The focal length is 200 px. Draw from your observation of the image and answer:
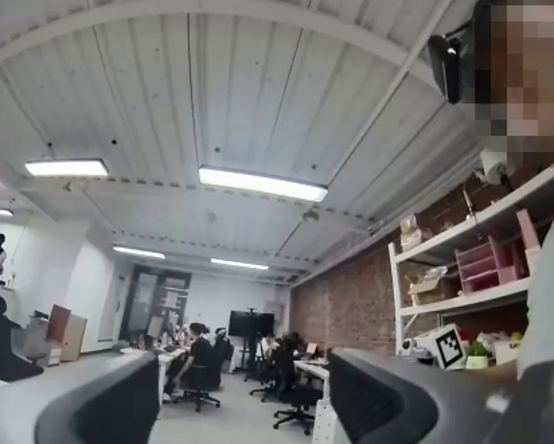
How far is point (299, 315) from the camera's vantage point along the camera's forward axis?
4836 mm

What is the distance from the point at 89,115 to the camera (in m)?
1.439

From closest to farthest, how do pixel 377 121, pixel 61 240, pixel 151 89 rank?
pixel 151 89
pixel 377 121
pixel 61 240

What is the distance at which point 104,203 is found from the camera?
2.826 metres

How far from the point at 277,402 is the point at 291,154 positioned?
373.7 cm

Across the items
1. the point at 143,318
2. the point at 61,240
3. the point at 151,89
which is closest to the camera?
the point at 151,89

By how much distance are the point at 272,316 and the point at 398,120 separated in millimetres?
4960

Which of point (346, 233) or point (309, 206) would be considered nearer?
point (309, 206)

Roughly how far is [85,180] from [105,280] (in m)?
2.867

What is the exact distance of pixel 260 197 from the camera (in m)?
2.731

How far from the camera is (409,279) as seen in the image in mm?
1413

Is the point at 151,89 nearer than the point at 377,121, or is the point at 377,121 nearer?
the point at 151,89

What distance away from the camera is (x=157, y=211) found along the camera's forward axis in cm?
309.2

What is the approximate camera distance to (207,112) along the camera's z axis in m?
1.652

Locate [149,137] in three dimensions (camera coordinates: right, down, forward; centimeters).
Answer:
(-128.7, -92.8, 182.3)

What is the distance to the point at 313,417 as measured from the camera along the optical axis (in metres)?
1.886

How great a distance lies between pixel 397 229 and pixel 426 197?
0.589 meters

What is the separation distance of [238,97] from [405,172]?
1921 millimetres

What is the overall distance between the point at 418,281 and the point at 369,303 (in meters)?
1.474

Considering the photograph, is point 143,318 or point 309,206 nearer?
point 309,206

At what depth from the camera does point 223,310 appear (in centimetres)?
479.1

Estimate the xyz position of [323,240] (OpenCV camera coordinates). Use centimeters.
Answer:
(87.7, 33.0, 379.7)

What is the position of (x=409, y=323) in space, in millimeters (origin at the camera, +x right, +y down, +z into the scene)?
(1128, 793, 1420)
